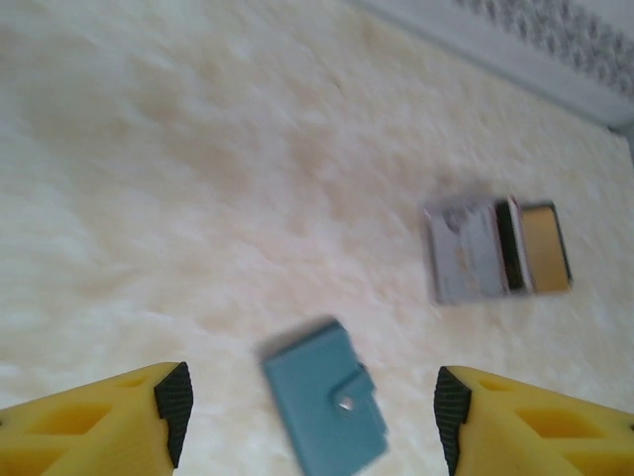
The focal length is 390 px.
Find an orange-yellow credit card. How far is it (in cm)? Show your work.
Pixel: (543, 248)
Opposite edges: (535, 206), (554, 292)
Span in the image = √((554 - 535)² + (292 - 206)²) = 88 px
Real span ≈ 8.9 cm
Distance = focal length × real span / span in the image = 390 × 8.9 / 88 = 39.4 cm
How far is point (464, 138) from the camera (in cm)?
47.7
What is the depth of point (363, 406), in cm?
30.5
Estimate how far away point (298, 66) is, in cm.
38.7
